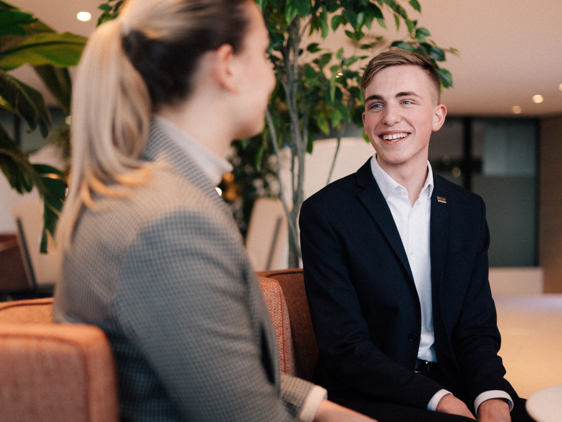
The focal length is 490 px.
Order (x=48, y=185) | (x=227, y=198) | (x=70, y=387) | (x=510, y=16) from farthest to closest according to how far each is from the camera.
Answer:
(x=227, y=198) > (x=510, y=16) > (x=48, y=185) > (x=70, y=387)

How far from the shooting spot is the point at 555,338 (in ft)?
15.5

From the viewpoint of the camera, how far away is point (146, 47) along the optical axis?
68 centimetres

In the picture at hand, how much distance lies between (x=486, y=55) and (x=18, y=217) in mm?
5424

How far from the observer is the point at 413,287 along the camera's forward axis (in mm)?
1267

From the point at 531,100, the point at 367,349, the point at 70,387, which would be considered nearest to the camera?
the point at 70,387

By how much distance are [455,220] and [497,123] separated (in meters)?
8.88

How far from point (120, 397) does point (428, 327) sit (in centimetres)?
91

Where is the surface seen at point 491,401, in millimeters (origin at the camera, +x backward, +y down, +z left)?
(-1178, 458, -506)

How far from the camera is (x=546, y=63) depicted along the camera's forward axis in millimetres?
5867

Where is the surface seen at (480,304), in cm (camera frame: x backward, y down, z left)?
(-140, 27, -57)

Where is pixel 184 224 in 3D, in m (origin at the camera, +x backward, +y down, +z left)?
(-0.59, 0.02, 0.12)

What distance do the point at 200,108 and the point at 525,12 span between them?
4.60m

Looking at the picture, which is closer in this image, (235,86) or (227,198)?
(235,86)

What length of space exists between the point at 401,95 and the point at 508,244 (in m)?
9.04

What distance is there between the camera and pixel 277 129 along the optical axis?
2356 mm

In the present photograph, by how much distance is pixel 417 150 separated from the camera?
1397mm

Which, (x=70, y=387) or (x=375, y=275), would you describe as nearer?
(x=70, y=387)

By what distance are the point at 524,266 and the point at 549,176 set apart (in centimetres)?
178

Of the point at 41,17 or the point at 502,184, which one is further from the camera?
the point at 502,184

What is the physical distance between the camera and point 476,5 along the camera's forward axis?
422 centimetres

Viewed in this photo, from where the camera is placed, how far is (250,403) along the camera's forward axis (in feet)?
2.02

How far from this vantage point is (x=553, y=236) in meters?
9.16
